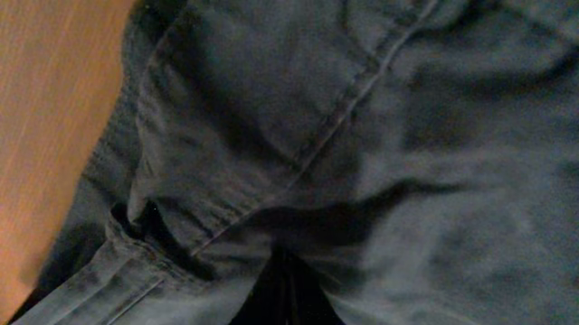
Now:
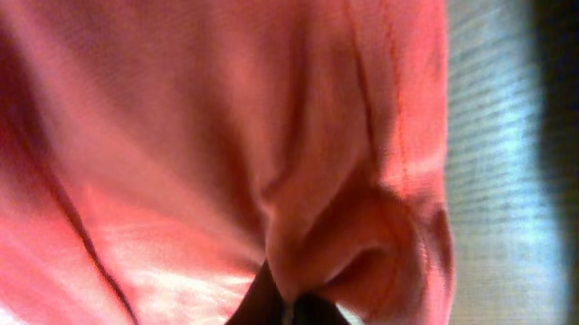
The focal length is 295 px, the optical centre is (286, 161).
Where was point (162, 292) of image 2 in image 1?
out of view
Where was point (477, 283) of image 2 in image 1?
out of view
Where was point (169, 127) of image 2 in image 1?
out of view
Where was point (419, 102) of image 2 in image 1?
out of view
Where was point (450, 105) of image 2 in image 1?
out of view
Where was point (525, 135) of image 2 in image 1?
out of view
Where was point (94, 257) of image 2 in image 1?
out of view
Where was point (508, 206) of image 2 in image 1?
out of view
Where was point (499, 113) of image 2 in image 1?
out of view
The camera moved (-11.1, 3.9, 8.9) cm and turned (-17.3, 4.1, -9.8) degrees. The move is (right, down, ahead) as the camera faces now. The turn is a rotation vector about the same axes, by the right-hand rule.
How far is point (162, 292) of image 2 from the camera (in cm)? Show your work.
Match in image 1: out of view, so can't triangulate
Depth by eye ≈ 13.2 cm
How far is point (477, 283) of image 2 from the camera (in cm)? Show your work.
Match in image 1: out of view, so can't triangulate
Depth by eye ≈ 8.7 cm
